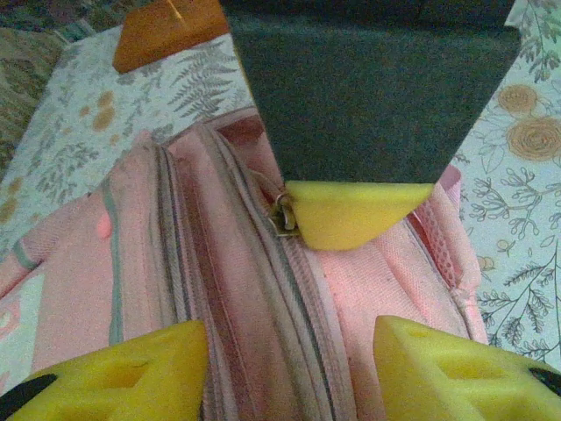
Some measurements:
Which is further off, the surface at [381, 213] or the surface at [450, 65]?
Answer: the surface at [381, 213]
Which one is more distant from the lens: the surface at [356, 342] or the surface at [338, 181]?
Answer: the surface at [356, 342]
Taking the surface at [286, 48] as the reference, how far behind it is the surface at [14, 178] in depth?
Answer: approximately 42.8 centimetres
How far off is the surface at [94, 148] from whoever took this picture?
Answer: approximately 44.8 centimetres
What's the length of the vector from the surface at [381, 213] to the surface at [94, 148]?
Answer: approximately 46.3 centimetres
